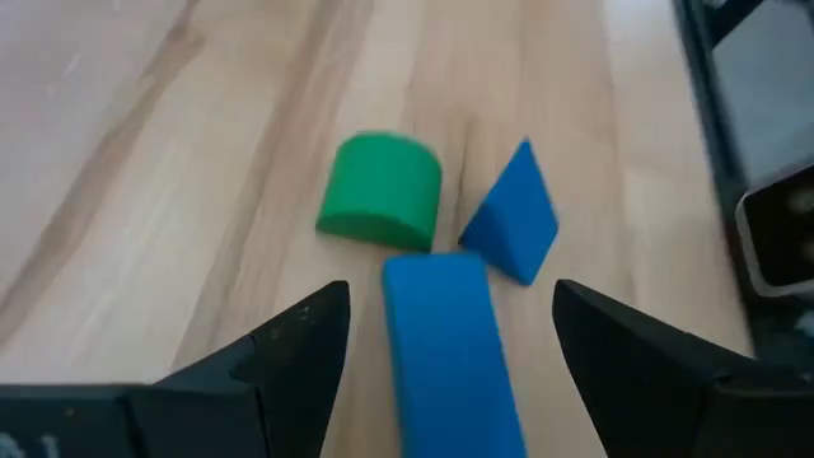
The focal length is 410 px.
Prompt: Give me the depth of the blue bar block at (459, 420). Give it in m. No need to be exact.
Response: approximately 0.10m

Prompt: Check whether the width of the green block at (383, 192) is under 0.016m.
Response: no

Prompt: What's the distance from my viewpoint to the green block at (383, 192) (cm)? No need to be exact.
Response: approximately 12cm

